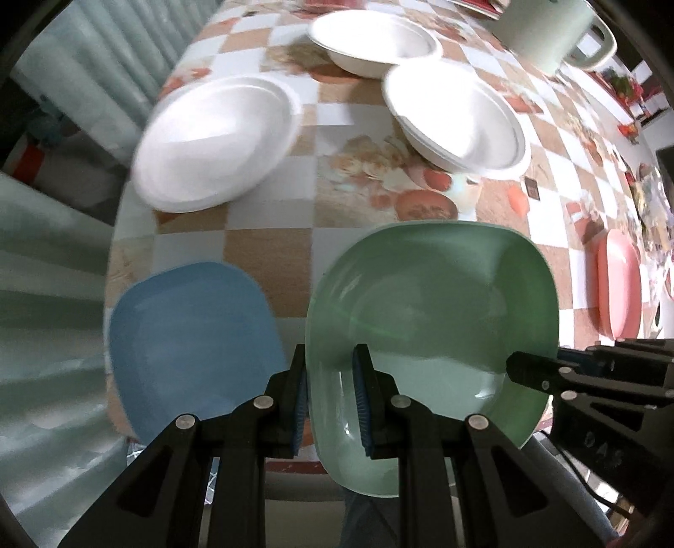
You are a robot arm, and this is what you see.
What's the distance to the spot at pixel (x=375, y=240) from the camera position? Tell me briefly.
It's roughly 4.6 inches from the lens.
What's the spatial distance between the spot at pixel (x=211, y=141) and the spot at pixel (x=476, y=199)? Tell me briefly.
Roughly 10.4 inches.
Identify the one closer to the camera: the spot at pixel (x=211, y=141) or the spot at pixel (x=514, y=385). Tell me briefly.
The spot at pixel (x=514, y=385).
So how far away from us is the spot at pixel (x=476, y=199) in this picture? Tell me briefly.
Depth: 8.1 inches.
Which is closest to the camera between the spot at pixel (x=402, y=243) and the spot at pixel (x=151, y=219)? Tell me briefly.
The spot at pixel (x=402, y=243) is nearer.
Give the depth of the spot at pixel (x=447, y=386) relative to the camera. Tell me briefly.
Depth: 5.3 inches.
